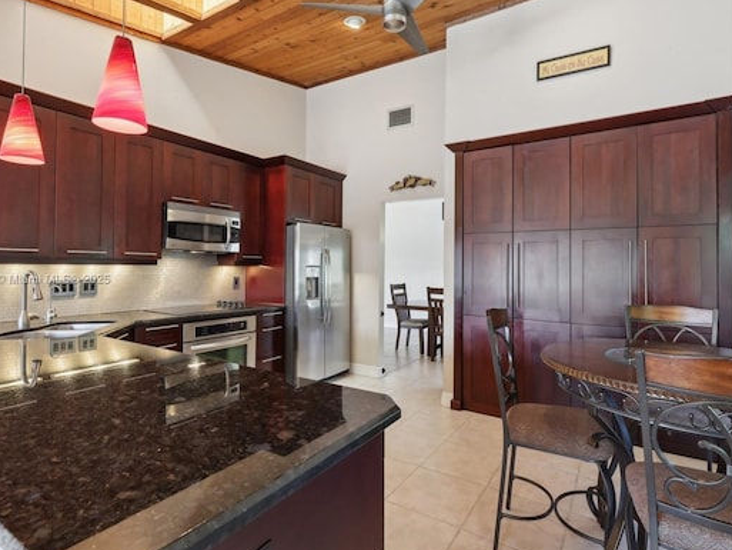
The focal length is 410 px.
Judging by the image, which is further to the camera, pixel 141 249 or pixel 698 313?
pixel 141 249

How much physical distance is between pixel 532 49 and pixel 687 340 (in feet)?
8.73

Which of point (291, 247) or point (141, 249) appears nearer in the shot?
point (141, 249)

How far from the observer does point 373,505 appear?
1.04 meters

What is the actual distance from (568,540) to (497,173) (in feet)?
9.04

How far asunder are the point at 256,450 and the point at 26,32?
13.6ft

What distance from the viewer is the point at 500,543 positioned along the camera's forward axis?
1931 millimetres

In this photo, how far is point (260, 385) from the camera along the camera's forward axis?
4.19 feet

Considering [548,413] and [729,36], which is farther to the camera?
[729,36]

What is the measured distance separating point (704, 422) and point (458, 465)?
1.58 meters

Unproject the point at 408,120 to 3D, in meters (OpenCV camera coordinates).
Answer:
(0.51, -1.81, 4.79)

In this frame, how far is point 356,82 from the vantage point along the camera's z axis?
5186 millimetres

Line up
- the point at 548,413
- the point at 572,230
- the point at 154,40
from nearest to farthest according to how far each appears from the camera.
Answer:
the point at 548,413
the point at 572,230
the point at 154,40

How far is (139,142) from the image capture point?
11.6 feet

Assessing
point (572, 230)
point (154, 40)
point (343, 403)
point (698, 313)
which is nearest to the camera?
point (343, 403)

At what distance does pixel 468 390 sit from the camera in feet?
12.2

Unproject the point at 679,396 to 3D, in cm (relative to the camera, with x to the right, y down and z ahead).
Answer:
(100, 39, 125)

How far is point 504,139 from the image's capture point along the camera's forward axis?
139 inches

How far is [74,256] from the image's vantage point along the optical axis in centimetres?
316

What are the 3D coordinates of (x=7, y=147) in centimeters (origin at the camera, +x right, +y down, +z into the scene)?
(-155, -55, 185)

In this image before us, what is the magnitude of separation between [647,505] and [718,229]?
234 centimetres

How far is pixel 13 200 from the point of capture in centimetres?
287

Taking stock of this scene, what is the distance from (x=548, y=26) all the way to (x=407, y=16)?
1.62 meters
